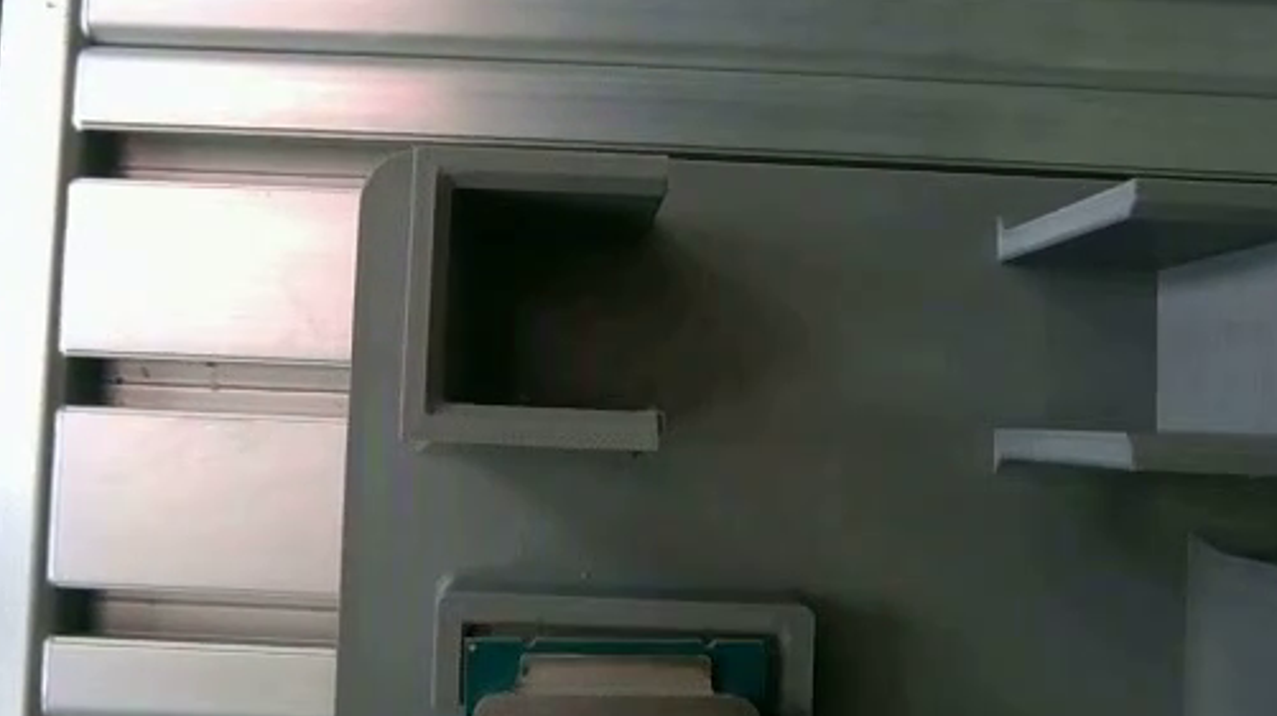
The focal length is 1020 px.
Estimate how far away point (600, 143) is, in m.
0.175
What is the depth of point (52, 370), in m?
0.175
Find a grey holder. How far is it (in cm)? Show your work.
Location: (1255, 273)
Edge pixels: (1182, 471), (1186, 184)
Apparent size = sqrt((1186 - 1182)**2 + (471 - 184)**2) = 287 px
Physical size ~ 3.8 cm
Distance = focal length * physical size / apparent size = 1020 * 3.8 / 287 = 13.5 cm
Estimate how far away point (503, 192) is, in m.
0.136
